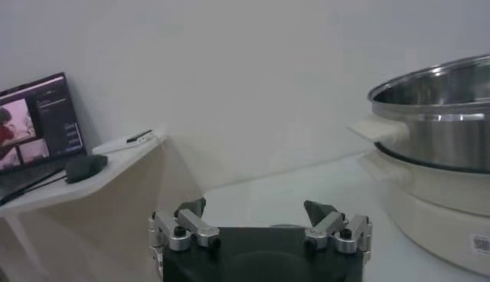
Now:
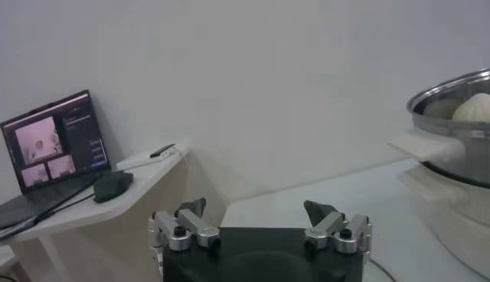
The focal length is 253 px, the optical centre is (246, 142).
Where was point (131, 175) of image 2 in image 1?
[105, 157]
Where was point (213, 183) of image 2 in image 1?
[190, 170]
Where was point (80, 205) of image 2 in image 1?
[50, 186]
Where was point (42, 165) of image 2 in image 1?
[13, 149]
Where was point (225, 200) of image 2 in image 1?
[202, 187]
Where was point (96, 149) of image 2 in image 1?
[71, 134]
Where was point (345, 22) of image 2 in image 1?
[321, 16]
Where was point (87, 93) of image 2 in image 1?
[63, 76]
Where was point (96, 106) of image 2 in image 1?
[72, 90]
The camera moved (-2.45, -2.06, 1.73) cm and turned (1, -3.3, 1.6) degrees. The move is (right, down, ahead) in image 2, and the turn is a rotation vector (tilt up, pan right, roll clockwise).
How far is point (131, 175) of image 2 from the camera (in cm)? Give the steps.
In image 1: (105, 157)
Lens distortion: small
Without the rotation = (105, 157) rotated by (-1, 3.3, -1.6) degrees = (124, 165)
Parallax in y = 165 - 175 = -10 px
Pixels from centre = 165 - 142 = 23 px
Depth = (focal length × move down - pixels from centre × move ahead) / parallax = (253 × (-2.06) - 23 × 1.73) / (-10) = (-521.18 - 39.79) / (-10) = -560.97 / (-10) = 56.1 cm
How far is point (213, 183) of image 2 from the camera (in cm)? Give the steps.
In image 1: (190, 170)
Lens distortion: small
Without the rotation = (190, 170) rotated by (-1, 3.3, -1.6) degrees = (206, 175)
Parallax in y = 175 - 183 = -8 px, too small to triangulate
Estimated depth ≈ 78.2 cm
